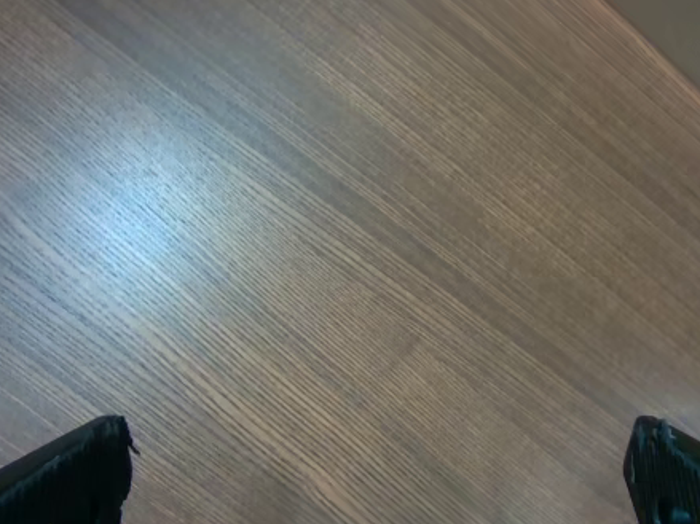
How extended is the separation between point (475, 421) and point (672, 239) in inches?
7.35

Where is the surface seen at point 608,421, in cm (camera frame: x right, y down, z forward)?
(15.7, 9.7, 30.4)

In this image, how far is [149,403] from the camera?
0.863ft

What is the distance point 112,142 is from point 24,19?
0.272ft

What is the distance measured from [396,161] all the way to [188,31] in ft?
0.46

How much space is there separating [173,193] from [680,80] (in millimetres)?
359

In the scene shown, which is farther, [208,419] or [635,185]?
[635,185]

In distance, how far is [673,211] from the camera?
341 millimetres

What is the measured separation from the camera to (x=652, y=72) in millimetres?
359

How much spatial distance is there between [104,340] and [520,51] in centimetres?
30.9

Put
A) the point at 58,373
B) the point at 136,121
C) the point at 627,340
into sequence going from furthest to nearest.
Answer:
the point at 627,340 → the point at 136,121 → the point at 58,373

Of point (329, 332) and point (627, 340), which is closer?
point (329, 332)

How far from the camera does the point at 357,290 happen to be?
0.959 feet

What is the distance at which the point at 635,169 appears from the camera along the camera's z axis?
341 millimetres

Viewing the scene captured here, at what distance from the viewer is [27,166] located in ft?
0.90

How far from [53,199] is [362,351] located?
0.587 ft

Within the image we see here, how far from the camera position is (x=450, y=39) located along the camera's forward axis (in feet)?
1.10

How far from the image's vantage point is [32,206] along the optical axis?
271 mm

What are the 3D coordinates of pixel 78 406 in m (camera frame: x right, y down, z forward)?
(-0.130, 0.070, 0.258)

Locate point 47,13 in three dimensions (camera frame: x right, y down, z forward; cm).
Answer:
(-16.5, -13.6, 29.1)

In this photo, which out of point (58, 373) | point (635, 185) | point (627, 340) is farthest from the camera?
point (635, 185)

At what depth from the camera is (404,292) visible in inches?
11.68

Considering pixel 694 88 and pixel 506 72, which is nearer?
pixel 506 72
